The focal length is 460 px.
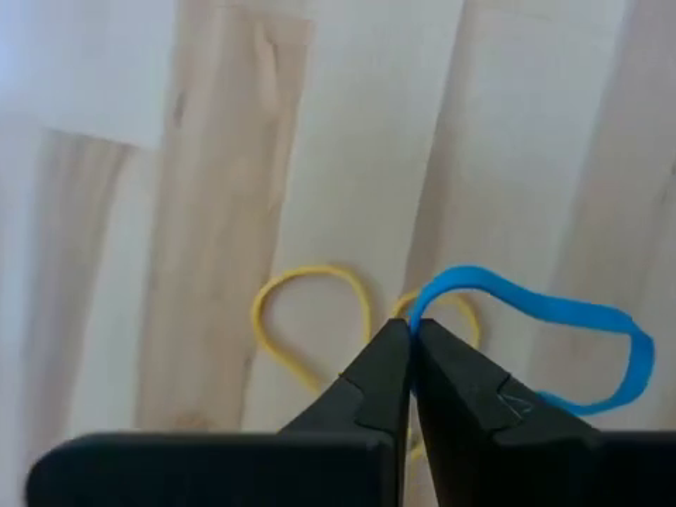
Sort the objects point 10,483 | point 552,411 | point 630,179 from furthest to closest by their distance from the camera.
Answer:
point 10,483 → point 630,179 → point 552,411

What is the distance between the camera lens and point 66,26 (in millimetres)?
153

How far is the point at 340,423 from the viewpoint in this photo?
6.0cm

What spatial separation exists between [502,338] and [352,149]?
0.079m

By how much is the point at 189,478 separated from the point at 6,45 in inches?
6.98

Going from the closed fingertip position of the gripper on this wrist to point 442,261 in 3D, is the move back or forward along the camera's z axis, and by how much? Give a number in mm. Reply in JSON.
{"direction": "forward", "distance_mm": 38}

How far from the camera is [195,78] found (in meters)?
0.150

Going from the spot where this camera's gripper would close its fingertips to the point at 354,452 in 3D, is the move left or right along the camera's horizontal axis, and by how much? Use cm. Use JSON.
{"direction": "left", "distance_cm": 1.7}

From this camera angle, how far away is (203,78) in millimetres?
149

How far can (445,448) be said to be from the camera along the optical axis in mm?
76

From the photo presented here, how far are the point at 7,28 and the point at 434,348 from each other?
0.171m

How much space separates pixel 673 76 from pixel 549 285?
71 millimetres

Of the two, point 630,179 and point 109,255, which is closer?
point 630,179

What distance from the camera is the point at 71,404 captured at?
0.177 meters

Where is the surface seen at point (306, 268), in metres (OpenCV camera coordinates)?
(-0.010, 0.005, 0.154)

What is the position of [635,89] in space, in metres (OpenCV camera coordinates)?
(0.088, -0.049, 0.129)

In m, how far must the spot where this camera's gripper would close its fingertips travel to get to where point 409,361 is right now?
0.027

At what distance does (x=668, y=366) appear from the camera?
0.459 ft

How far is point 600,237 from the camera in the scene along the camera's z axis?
5.39 inches

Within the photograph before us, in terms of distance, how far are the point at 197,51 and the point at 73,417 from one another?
0.141m

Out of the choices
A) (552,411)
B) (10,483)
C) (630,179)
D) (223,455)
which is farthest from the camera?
(10,483)

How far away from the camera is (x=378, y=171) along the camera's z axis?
14.5 cm

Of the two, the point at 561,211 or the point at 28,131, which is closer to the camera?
the point at 561,211

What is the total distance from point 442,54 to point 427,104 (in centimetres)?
1.5

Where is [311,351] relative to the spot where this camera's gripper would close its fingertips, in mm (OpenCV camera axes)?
(-27, 14, 50)

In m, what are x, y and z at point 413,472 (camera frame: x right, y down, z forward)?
(0.027, 0.078, 0.160)

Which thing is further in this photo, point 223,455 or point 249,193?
point 249,193
